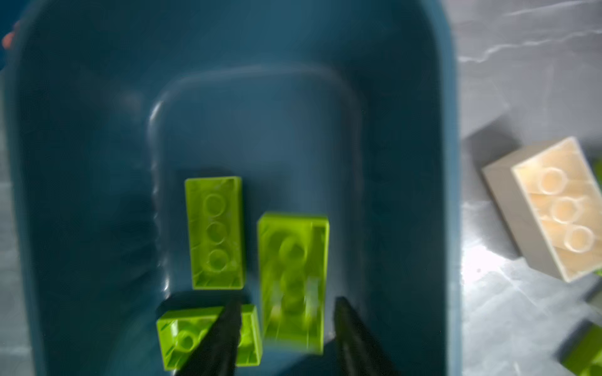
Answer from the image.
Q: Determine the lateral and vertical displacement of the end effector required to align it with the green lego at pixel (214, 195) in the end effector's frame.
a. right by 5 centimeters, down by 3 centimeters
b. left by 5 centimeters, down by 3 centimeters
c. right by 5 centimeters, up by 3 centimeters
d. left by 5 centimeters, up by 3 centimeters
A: d
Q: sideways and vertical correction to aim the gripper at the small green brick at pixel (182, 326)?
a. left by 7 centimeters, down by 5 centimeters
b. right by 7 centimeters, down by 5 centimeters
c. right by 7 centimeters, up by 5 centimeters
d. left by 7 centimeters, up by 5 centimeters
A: a
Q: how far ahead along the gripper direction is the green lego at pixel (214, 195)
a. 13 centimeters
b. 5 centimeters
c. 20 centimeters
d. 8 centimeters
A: b
